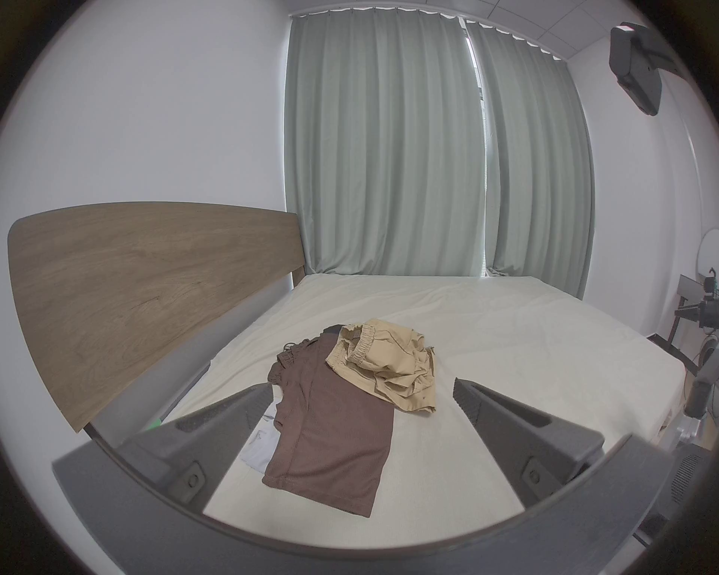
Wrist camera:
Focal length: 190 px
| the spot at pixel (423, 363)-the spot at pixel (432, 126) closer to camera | the spot at pixel (423, 363) |
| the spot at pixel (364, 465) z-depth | 0.25 m |
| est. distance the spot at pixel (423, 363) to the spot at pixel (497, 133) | 1.78 m |
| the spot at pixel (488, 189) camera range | 1.22 m |
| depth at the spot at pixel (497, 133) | 1.05 m |
